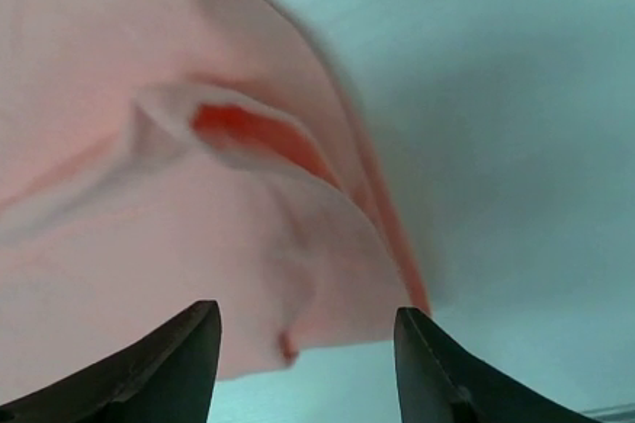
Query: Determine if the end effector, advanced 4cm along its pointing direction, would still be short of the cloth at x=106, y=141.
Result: yes
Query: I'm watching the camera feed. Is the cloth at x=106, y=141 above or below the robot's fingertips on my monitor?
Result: above
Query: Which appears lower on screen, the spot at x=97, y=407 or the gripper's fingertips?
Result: the spot at x=97, y=407
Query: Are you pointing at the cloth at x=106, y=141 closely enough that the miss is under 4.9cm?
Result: no
